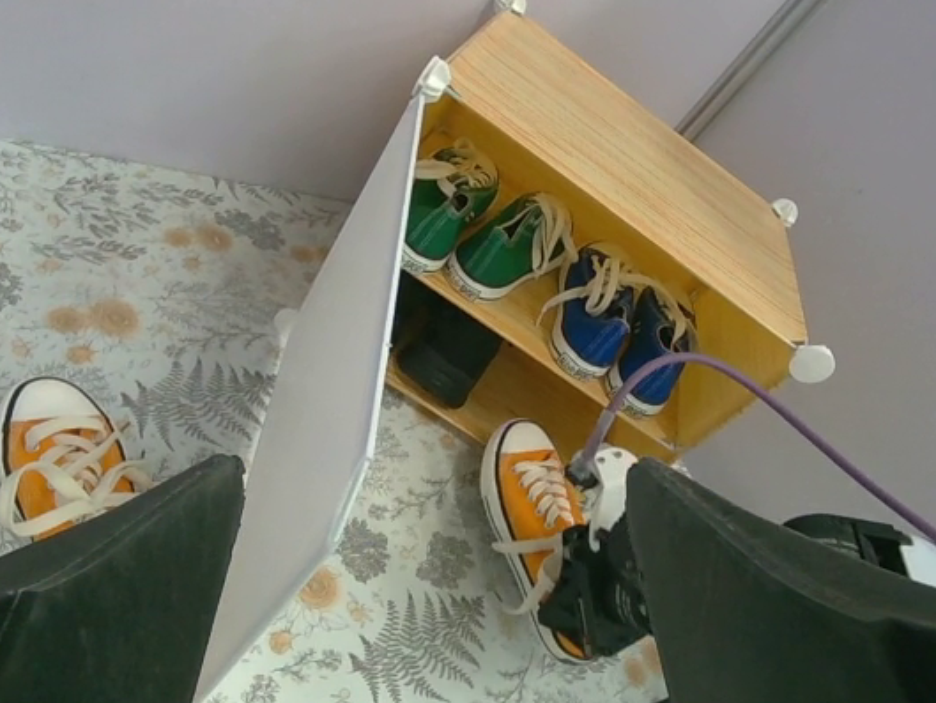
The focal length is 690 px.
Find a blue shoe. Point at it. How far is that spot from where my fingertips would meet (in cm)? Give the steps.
Where the fingertips would meet: at (430, 471), depth: about 14.9 cm
Blue shoe: at (595, 300), depth: about 71.2 cm
Ahead = object depth - fingertip depth = 71.2 - 14.9 = 56.3 cm
Right of the fingertips: about 15.6 cm
Down from the fingertips: about -10.7 cm
Total distance = sqrt(ahead^2 + right^2 + down^2) = sqrt(56.3^2 + 15.6^2 + (-10.7)^2) = 59.4 cm
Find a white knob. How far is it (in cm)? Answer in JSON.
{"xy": [811, 362], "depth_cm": 58.6}
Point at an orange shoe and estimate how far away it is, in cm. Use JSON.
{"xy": [57, 441], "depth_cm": 49.4}
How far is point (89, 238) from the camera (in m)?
0.681
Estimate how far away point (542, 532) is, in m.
0.635
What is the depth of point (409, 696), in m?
0.571
